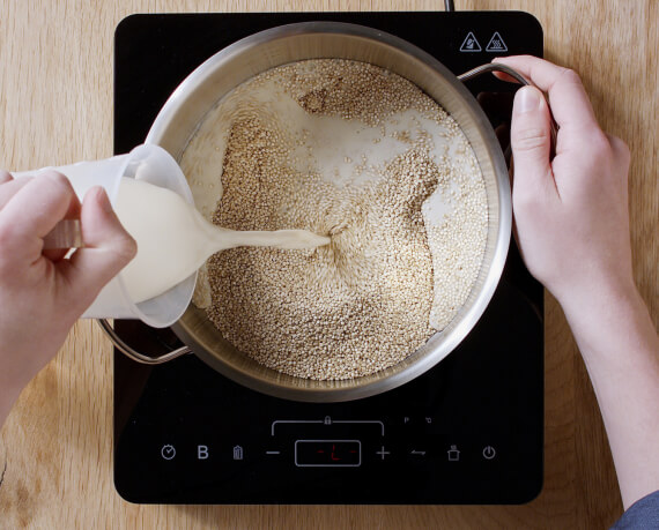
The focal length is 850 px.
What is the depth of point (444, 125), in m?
0.58
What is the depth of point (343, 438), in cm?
58.1
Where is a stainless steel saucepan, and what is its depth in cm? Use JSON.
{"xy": [383, 57], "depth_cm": 56.4}
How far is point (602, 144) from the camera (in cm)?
54.3
